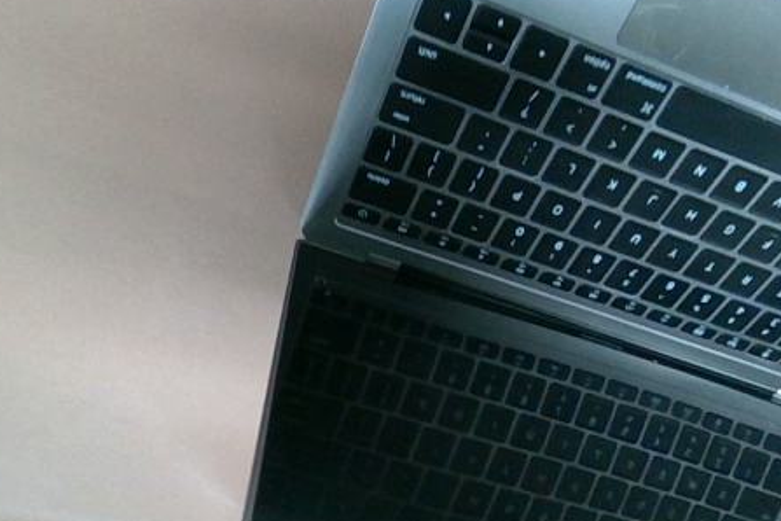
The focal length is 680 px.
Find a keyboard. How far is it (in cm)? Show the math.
Location: (549, 161)
Opposite edges: (610, 306), (684, 85)
Size in pixels = sqrt((684 - 610)^2 + (306 - 85)^2) = 233 px
True size ≈ 10.2 cm
Depth = focal length * true size / size in pixels = 680 * 10.2 / 233 = 29.8 cm
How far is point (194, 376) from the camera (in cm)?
37.0
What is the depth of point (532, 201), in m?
0.283
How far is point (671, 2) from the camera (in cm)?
23.1
